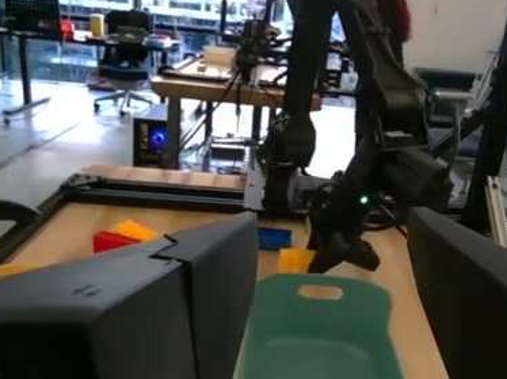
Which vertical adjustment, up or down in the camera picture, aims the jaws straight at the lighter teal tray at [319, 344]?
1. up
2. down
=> 2. down
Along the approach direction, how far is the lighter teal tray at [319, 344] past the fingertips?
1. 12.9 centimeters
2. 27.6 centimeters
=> 2. 27.6 centimeters
